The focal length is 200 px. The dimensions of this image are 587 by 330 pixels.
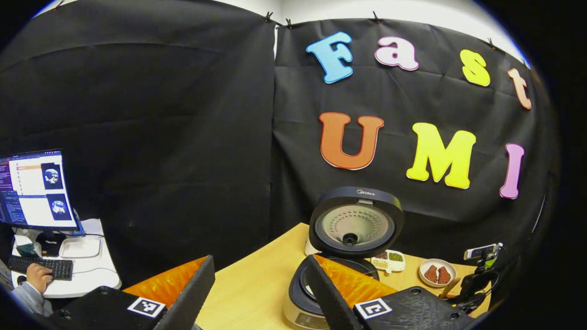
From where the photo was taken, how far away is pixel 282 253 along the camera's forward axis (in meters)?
0.703

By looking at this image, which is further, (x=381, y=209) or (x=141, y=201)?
(x=141, y=201)

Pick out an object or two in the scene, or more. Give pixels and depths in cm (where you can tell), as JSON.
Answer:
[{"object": "table", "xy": [250, 303], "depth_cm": 42.3}, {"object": "monitor", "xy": [33, 188]}, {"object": "keyboard", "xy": [61, 269]}]

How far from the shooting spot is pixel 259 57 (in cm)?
94.0

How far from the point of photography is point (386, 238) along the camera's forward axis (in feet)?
1.367

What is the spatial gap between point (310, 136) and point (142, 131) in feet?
2.605

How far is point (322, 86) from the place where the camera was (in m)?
0.985

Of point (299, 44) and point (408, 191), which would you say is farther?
point (299, 44)

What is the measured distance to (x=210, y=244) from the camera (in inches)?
36.84

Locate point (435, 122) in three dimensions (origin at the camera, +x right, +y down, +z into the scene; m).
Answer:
(0.651, -0.224, 0.721)

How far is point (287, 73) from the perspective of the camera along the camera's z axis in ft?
3.428

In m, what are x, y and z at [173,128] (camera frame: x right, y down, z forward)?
(-0.479, -0.175, 0.691)

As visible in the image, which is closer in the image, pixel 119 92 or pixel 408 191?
pixel 119 92

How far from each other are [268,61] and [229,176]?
76.1cm

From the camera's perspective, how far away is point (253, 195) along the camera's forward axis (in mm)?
1082

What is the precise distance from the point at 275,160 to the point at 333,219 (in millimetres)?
720

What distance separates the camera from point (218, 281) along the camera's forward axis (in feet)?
1.605

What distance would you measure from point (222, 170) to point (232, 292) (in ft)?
2.080
